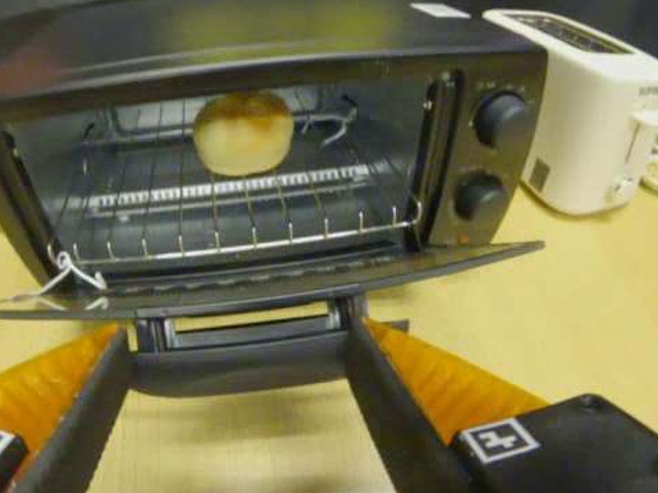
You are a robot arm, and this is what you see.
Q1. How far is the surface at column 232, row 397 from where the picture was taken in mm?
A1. I'd say 256 millimetres.

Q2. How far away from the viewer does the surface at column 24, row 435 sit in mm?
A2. It's about 76 millimetres away.

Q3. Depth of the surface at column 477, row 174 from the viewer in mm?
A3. Approximately 271 millimetres.

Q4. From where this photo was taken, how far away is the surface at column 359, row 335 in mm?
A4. 148 millimetres from the camera.

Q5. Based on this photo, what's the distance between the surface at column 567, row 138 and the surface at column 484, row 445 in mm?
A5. They're about 344 millimetres apart.

